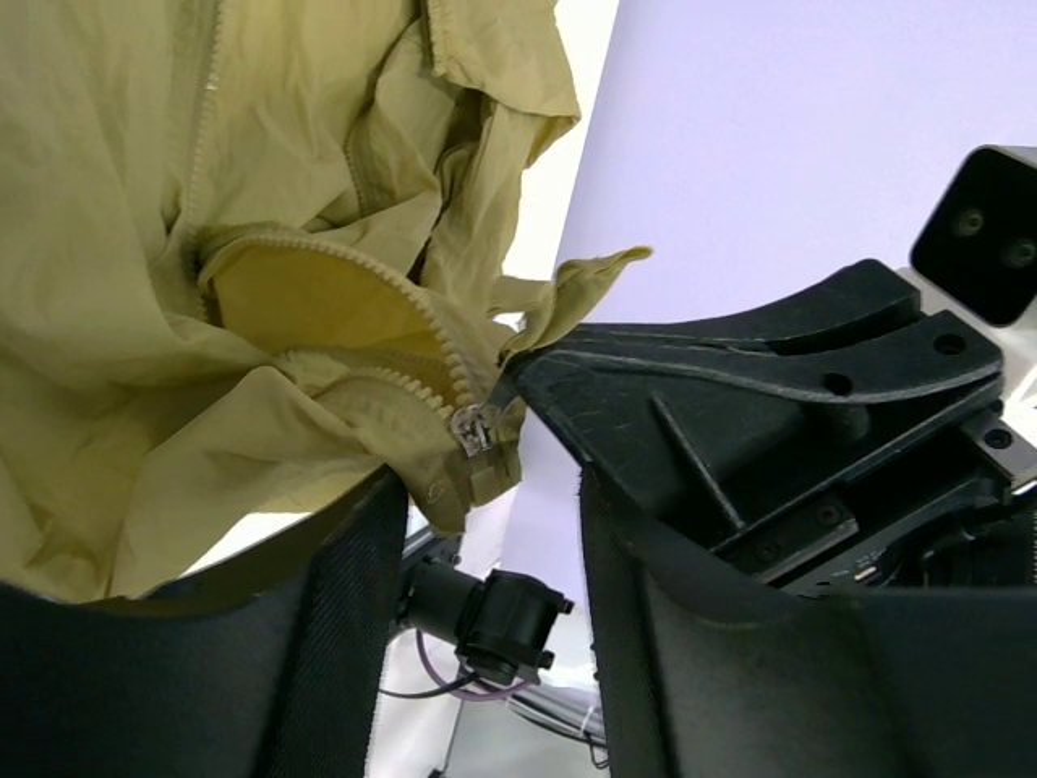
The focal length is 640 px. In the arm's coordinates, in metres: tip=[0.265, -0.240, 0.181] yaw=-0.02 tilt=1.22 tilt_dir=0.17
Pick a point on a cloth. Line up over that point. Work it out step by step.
Cloth: pixel (261, 193)
Going straight down, the gripper lands at: (491, 468)
Error right in the picture ~ 0.099 m (measured parallel to the ground, though from here the point appears left of the landing spot)
Error up in the picture ~ 0.007 m
Picture right, in the arm's axes = (cos(yaw), sin(yaw)) = (cos(-0.02), sin(-0.02)) = (1.000, -0.020)
Picture up, in the arm's axes = (-sin(yaw), cos(yaw)) = (0.020, 1.000)
Move = error right * picture right + error up * picture up = 0.099 * (1.000, -0.020) + 0.007 * (0.020, 1.000) = (0.099, 0.005) m
New position = tip + move = (0.265, -0.240) + (0.099, 0.005) = (0.364, -0.235) m
Length of the move = sqrt(0.099**2 + 0.005**2) = 0.099 m
Lined up before moving (within 0.02 m)? 0.099 >= 0.02, so no
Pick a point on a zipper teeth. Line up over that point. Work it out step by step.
Zipper teeth: pixel (462, 373)
Going straight down, the gripper lands at: (491, 468)
Error right in the picture ~ 0.013 m (measured parallel to the ground, though from here the point appears left of the landing spot)
Error up in the picture ~ 0.016 m
Picture right, in the arm's axes = (cos(yaw), sin(yaw)) = (cos(-0.02), sin(-0.02)) = (1.000, -0.020)
Picture up, in the arm's axes = (-sin(yaw), cos(yaw)) = (0.020, 1.000)
Move = error right * picture right + error up * picture up = 0.013 * (1.000, -0.020) + 0.016 * (0.020, 1.000) = (0.013, 0.016) m
New position = tip + move = (0.265, -0.240) + (0.013, 0.016) = (0.278, -0.224) m
Length of the move = sqrt(0.013**2 + 0.016**2) = 0.021 m
Lined up before moving (within 0.02 m)? 0.021 >= 0.02, so no
